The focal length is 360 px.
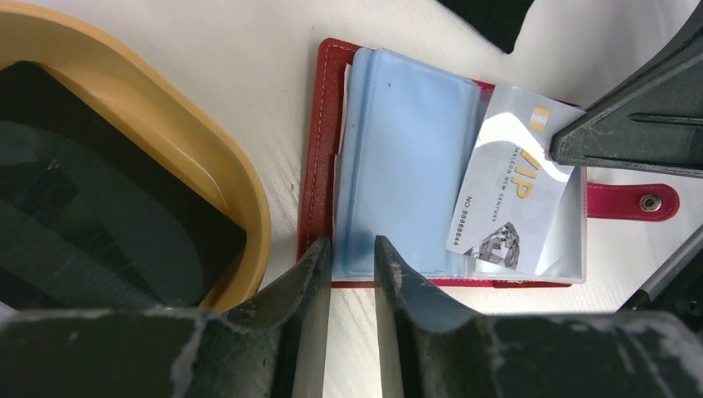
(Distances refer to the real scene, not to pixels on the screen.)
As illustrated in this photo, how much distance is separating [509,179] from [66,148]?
0.18 meters

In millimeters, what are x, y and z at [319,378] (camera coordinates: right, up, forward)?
(-10, -49, 98)

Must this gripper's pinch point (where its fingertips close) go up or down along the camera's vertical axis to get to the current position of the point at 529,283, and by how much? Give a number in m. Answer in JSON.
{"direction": "down", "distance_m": 0.027}

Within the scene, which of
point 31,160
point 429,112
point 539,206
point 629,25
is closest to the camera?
point 31,160

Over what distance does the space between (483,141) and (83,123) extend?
15.9 cm

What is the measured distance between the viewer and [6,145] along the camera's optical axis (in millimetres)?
108

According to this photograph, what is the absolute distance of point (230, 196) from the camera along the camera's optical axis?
12.9 centimetres

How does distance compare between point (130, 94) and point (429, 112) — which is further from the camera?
point (429, 112)

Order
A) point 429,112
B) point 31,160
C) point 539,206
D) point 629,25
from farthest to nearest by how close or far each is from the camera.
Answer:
point 629,25 → point 539,206 → point 429,112 → point 31,160

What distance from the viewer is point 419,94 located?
0.513ft

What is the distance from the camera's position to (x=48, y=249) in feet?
0.37

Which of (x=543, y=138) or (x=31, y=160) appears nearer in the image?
(x=31, y=160)

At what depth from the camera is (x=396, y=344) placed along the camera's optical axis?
7.1 cm

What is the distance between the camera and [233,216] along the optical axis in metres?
0.13

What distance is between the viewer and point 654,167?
0.16m

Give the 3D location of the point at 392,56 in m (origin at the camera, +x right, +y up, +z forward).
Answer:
(0.015, 0.060, 0.148)

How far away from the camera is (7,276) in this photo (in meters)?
0.11

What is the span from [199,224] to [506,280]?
0.479 feet

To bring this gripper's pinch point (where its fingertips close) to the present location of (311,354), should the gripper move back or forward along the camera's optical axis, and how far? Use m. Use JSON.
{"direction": "back", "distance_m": 0.066}

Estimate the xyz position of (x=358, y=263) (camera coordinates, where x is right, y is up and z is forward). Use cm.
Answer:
(0.1, -2.6, 14.9)

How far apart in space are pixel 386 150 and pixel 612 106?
0.11 metres

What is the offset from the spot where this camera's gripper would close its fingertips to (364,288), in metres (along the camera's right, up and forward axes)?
(0.005, -0.021, 0.013)

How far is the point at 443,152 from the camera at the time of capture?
164 mm

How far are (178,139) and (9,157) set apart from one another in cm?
4.7

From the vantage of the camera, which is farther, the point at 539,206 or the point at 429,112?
the point at 539,206

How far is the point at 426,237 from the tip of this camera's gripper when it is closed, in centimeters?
3.7

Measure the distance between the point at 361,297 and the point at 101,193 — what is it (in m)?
0.11
